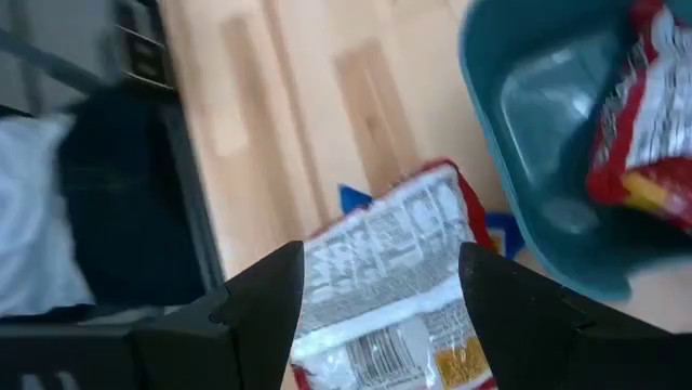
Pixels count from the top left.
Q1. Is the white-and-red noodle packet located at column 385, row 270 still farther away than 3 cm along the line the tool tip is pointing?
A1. Yes

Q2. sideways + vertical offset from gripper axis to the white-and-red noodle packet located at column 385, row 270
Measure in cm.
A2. right: 0.9, down: 4.5

